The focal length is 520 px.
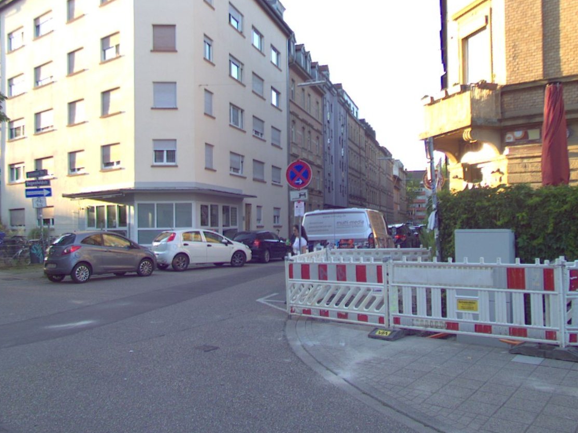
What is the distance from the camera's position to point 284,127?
3962 centimetres

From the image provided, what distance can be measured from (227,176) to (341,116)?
1379 inches

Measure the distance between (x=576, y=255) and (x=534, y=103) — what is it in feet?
26.5

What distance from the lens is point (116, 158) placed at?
25802 millimetres

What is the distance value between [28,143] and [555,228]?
31651 millimetres

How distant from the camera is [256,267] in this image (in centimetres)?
2025

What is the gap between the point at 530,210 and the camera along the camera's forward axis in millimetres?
7546

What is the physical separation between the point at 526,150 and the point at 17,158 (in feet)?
98.6

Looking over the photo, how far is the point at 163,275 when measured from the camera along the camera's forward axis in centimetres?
1740

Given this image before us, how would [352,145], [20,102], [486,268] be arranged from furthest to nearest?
[352,145] → [20,102] → [486,268]

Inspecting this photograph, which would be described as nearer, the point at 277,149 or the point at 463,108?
the point at 463,108

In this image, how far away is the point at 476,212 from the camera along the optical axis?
792 cm

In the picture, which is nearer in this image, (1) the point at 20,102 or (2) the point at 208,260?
(2) the point at 208,260

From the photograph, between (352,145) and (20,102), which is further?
(352,145)

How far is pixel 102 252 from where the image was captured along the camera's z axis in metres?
15.1

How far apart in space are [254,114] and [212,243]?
1600 centimetres

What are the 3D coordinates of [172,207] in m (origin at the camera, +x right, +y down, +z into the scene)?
(-5.73, -0.43, 24.98)

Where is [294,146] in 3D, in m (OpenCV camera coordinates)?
(0.39, -5.50, 42.00)

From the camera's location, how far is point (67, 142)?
2856cm

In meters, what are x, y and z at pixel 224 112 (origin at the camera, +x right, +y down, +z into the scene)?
(-3.67, -5.68, 28.75)

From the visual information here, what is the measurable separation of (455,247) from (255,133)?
28.5m

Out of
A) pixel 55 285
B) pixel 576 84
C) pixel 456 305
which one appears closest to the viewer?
pixel 456 305

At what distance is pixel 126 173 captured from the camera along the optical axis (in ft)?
82.5
